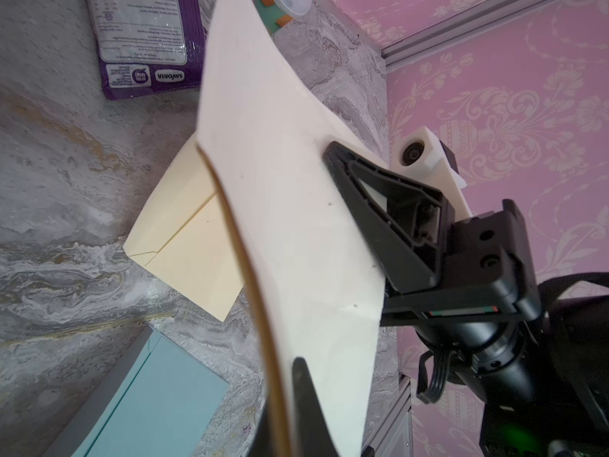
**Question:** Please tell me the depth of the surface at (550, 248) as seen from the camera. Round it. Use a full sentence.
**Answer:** The distance between the lens and the surface at (550, 248) is 48 centimeters.

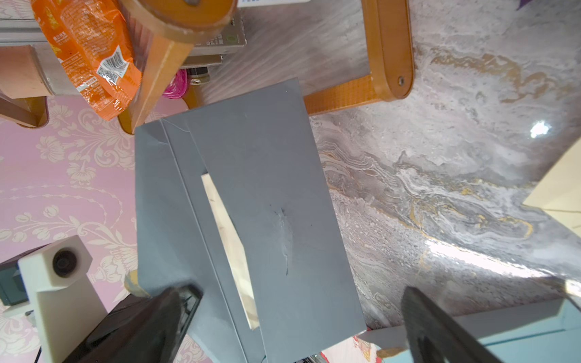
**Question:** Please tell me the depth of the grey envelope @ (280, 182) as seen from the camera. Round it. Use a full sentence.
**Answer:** The distance between the lens and the grey envelope @ (280, 182) is 17 centimeters.

